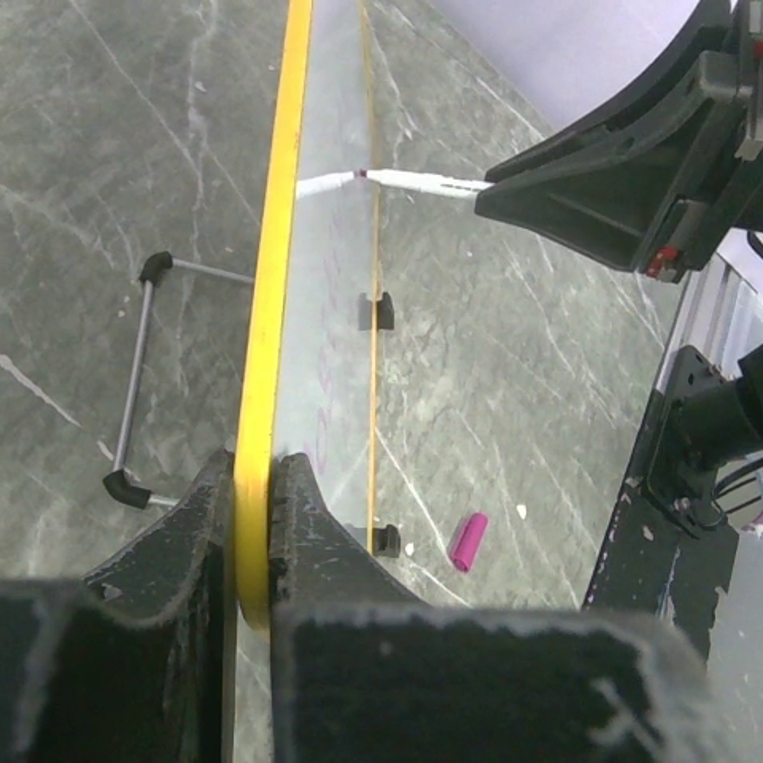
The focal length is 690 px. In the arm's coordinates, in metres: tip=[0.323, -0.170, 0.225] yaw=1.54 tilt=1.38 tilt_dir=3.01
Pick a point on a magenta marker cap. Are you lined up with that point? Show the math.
Magenta marker cap: pixel (474, 528)
Spot straight below the gripper: (264, 466)
Offset right in the picture ≈ 0.246 m
Offset up in the picture ≈ 0.070 m, ignoring height (the point only appears below the landing spot because of the viewpoint)
Picture right, in the arm's axes = (cos(yaw), sin(yaw)) = (cos(1.54), sin(1.54)) = (0.031, 1.000)
Picture up, in the arm's axes = (-sin(yaw), cos(yaw)) = (-1.000, 0.031)
Move = offset right · picture right + offset up · picture up = 0.246 · (0.031, 1.000) + 0.070 · (-1.000, 0.031) = (-0.062, 0.248) m
Target = tip + move = (0.323, -0.170) + (-0.062, 0.248) = (0.261, 0.078) m
Length of the move = √((-0.062)² + 0.248²) = 0.256 m
Lined up (within 0.02 m)? 0.256 ≥ 0.02, so no
